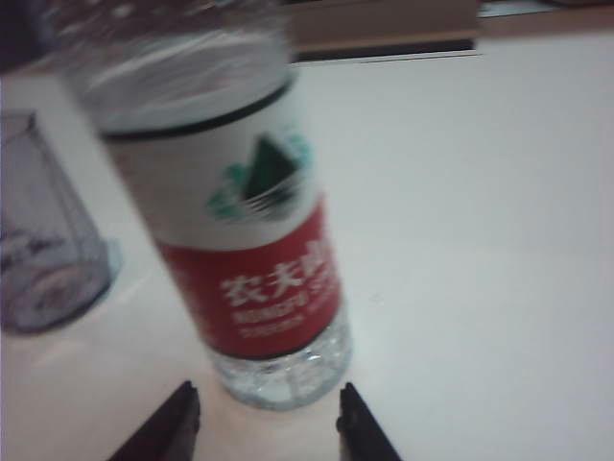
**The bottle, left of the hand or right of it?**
left

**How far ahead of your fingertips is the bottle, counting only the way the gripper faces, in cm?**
4.3

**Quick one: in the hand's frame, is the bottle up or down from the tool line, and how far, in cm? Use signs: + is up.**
+5.6

